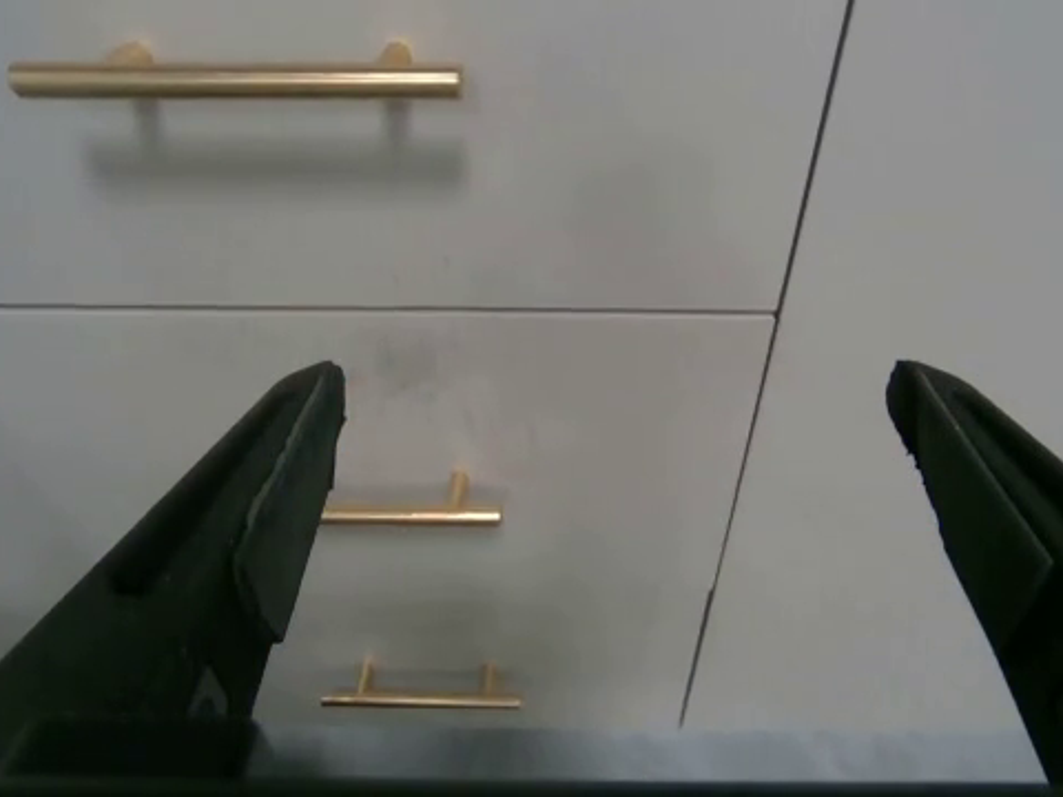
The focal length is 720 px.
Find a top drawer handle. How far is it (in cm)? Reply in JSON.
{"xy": [125, 76], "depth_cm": 22.9}
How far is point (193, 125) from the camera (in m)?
0.27
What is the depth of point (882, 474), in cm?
41.5
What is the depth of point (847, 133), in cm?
27.1
